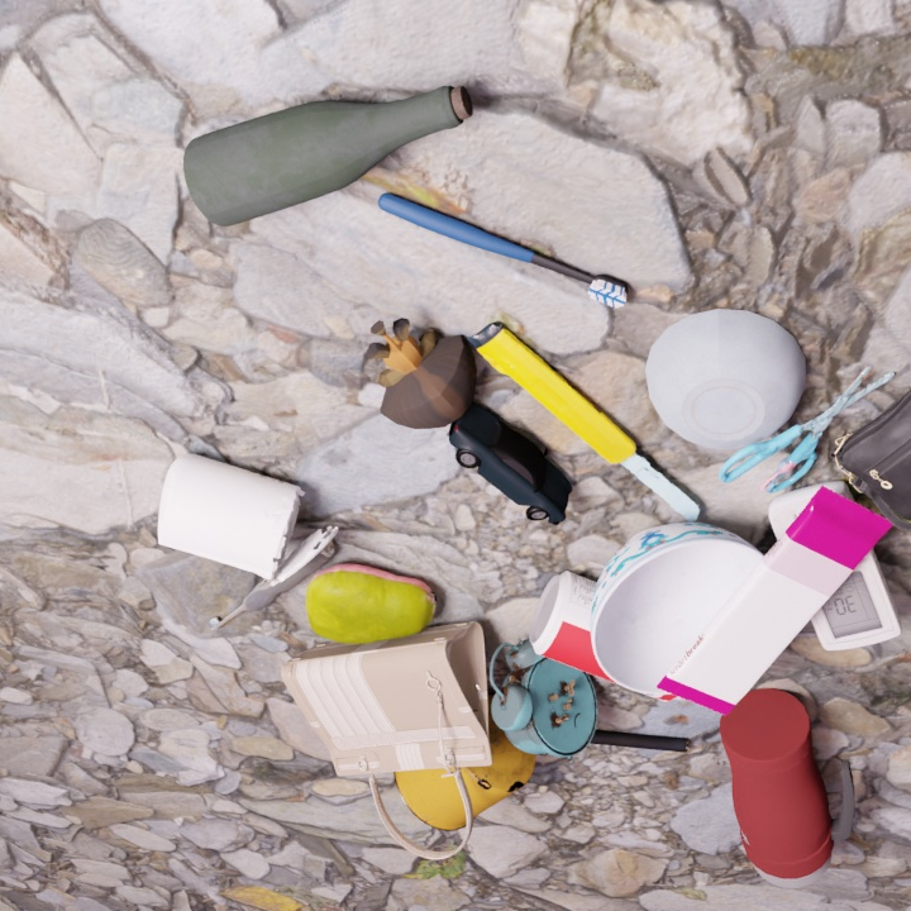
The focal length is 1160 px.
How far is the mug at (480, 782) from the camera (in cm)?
106.5
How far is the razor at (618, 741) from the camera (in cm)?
108.3
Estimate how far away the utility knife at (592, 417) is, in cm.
82.0
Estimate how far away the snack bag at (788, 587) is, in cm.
83.3
